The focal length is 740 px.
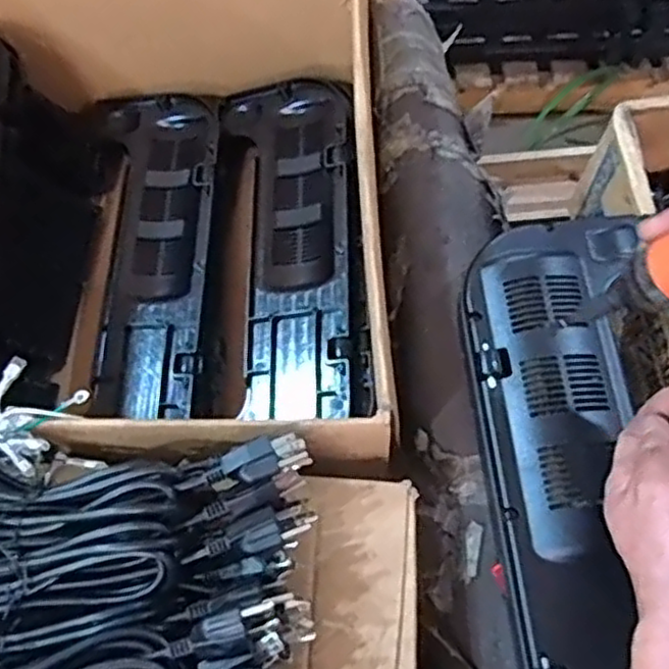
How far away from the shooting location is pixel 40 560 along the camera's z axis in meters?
0.479

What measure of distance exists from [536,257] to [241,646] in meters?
0.380

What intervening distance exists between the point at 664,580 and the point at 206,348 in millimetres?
534

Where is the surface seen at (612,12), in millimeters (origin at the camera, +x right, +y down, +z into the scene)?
(605, -700, 1624)

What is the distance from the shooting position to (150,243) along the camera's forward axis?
852 millimetres

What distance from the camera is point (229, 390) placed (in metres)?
0.801

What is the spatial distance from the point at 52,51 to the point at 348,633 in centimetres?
77.1

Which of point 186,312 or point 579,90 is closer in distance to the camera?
point 186,312

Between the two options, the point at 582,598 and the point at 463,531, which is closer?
the point at 582,598

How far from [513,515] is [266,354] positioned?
0.326m

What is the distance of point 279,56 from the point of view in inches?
35.85

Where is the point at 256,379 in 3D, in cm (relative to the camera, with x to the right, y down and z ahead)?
(-8.1, 4.8, 76.5)

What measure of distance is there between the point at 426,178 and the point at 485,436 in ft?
0.872

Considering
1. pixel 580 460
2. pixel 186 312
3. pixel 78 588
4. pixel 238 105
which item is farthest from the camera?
pixel 238 105

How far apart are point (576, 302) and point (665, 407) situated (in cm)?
12.3

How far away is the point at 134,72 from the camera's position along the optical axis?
0.945 m

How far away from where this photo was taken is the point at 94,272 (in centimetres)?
87.2

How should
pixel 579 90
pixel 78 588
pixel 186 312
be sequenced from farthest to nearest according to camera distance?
pixel 579 90 > pixel 186 312 > pixel 78 588

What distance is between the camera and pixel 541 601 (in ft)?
1.681

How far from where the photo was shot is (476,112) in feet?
2.430

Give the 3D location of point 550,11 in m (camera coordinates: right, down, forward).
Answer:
(0.482, -0.721, 1.668)

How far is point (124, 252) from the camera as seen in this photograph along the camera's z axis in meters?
0.859

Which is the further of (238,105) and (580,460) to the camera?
(238,105)
